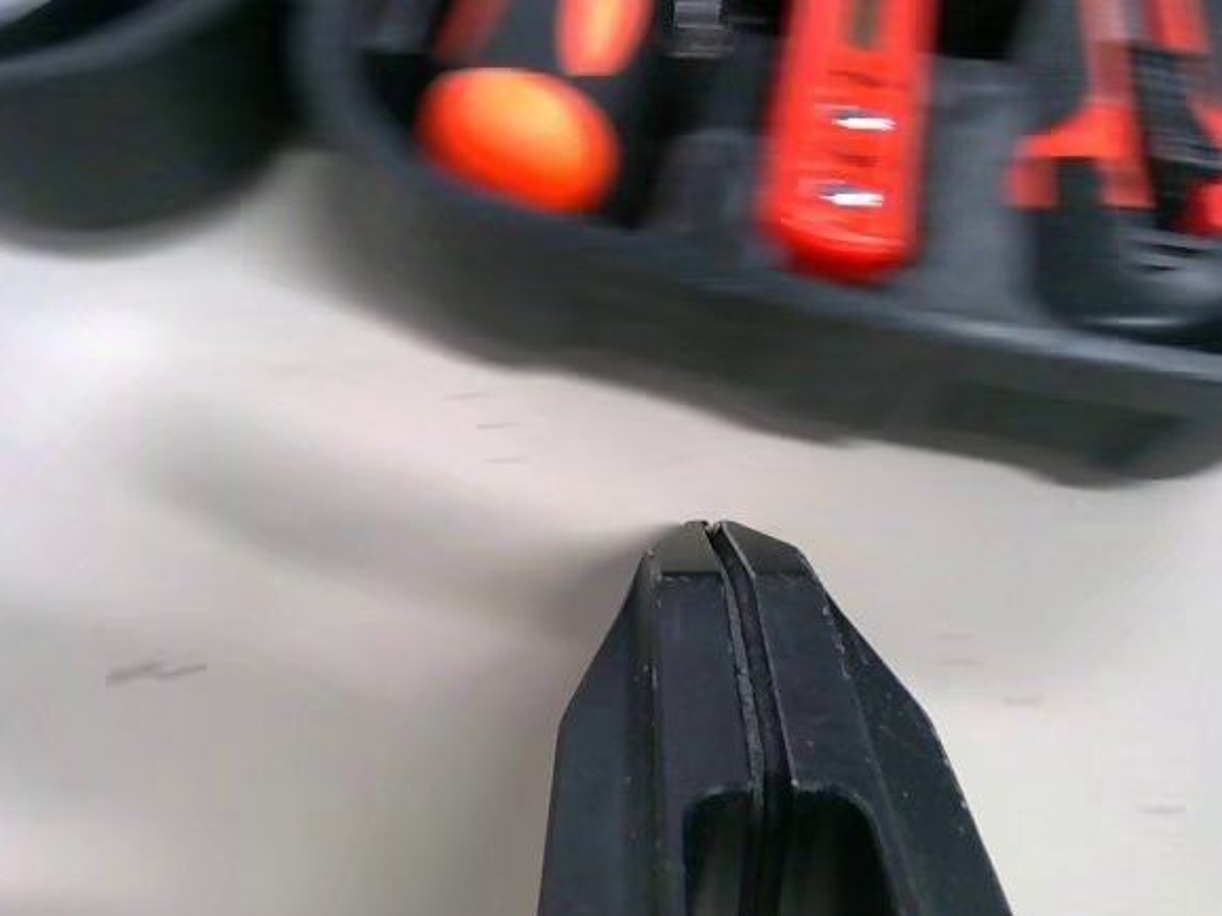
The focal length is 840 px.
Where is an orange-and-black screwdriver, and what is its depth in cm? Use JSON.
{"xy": [535, 115], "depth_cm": 10.0}
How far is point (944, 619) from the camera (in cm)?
10.5
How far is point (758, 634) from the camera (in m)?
0.070
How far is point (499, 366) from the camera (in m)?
0.112
